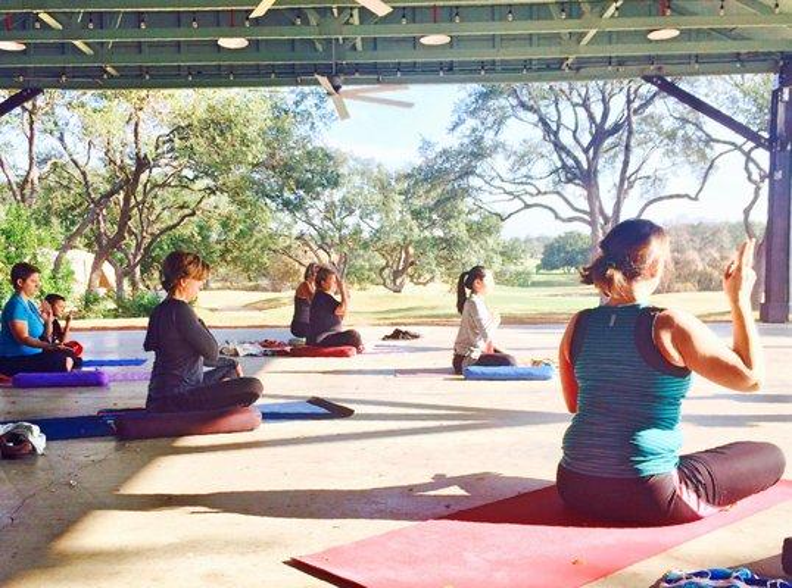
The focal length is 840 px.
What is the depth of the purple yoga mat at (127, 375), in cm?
697.9
